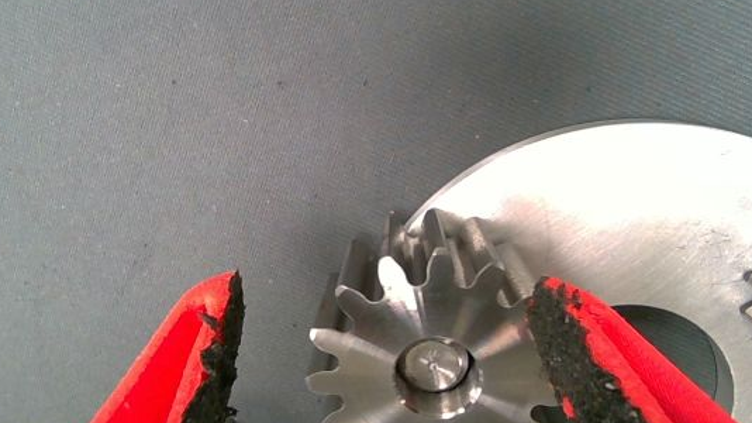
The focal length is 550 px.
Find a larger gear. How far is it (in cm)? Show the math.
Position in the image: (430, 384)
Endpoints: (343, 400), (530, 337)
Span in pixels = √((530 − 343)² + (400 − 337)²) = 197 px
Real span ≈ 3.5 cm
Depth = focal length × real span / span in pixels = 550 × 3.5 / 197 = 9.8 cm
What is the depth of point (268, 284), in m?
0.134
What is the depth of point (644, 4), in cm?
10.1
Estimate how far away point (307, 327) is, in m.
0.136
